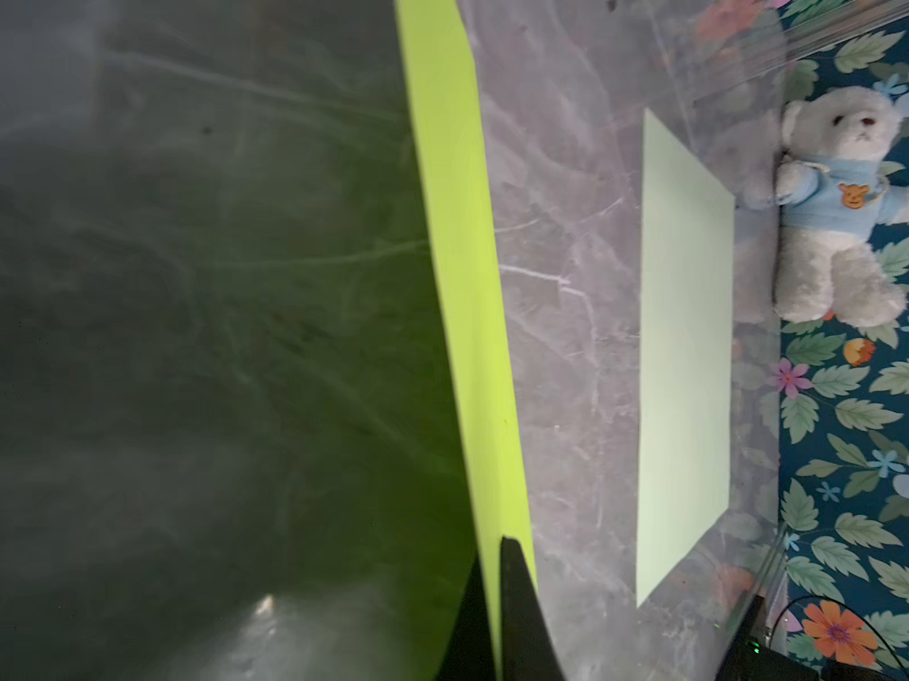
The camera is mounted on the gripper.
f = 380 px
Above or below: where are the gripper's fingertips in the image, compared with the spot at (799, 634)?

Above.

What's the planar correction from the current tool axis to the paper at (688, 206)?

14.7 centimeters right; 4.1 centimeters up.

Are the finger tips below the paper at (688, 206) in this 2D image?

Yes.

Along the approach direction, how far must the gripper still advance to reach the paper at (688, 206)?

25.7 centimeters.

